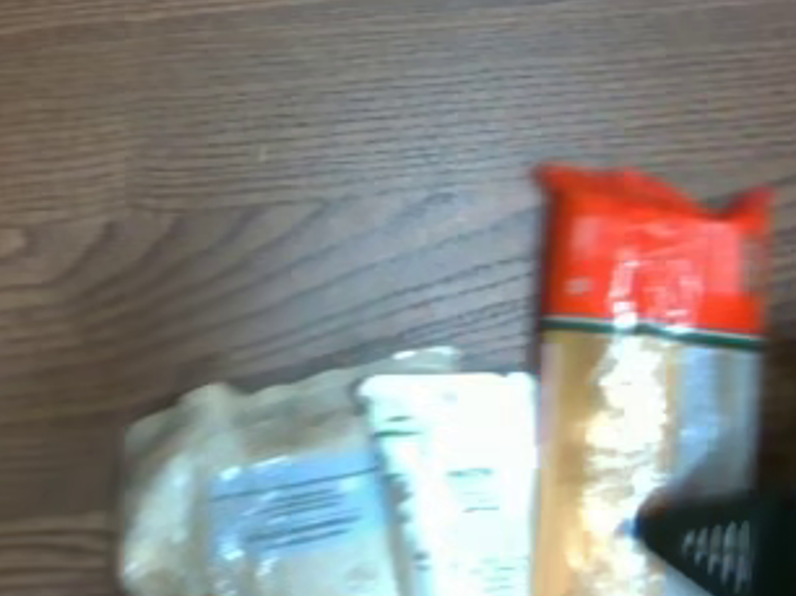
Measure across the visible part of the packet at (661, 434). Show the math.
Real span ≈ 8.8 cm
Edge pixels: (542, 431), (756, 437)
Apparent span = √((756 - 542)² + (437 - 431)²) = 214 px
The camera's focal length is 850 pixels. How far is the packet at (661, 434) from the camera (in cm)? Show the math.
Depth = focal length × real span / apparent span = 850 × 8.8 / 214 = 35.0 cm
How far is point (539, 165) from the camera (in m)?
0.372
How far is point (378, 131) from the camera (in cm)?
37.3
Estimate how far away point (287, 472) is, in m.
0.332
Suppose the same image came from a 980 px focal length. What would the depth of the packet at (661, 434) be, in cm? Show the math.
Depth = focal length × real span / apparent span = 980 × 8.8 / 214 = 40.3 cm
